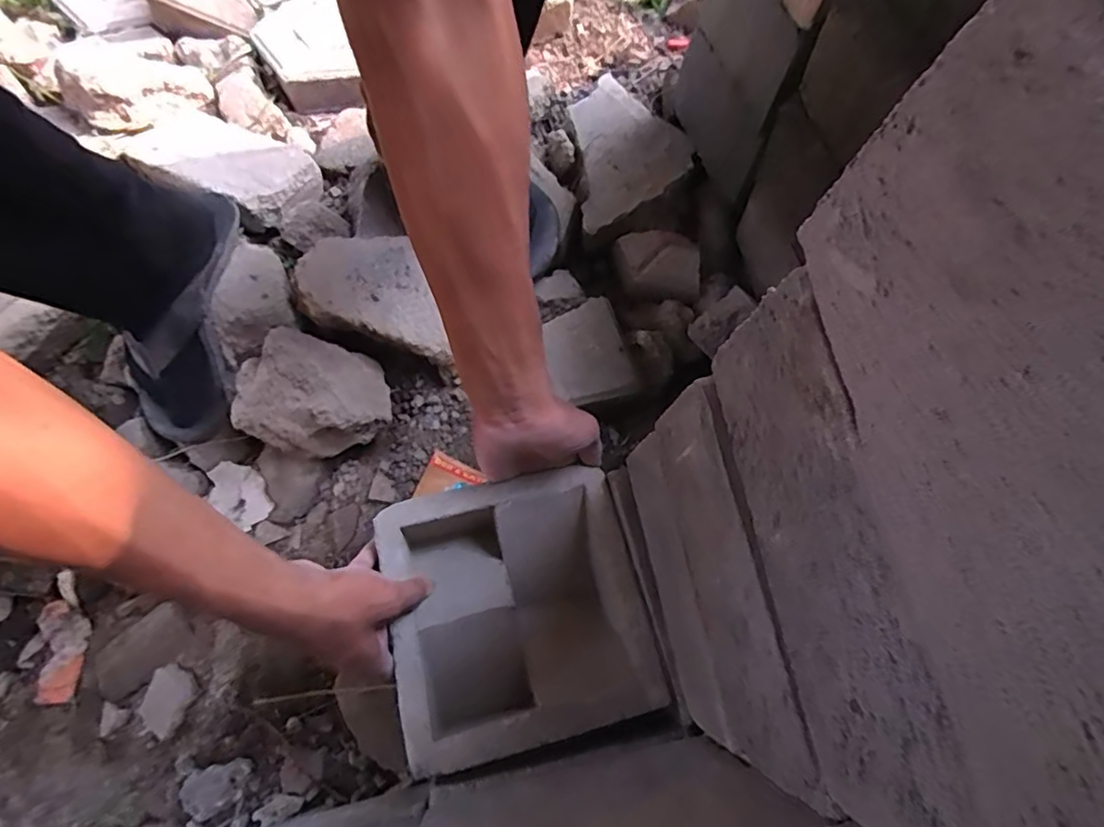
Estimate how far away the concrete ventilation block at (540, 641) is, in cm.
47.8
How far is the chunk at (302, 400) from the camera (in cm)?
57.9
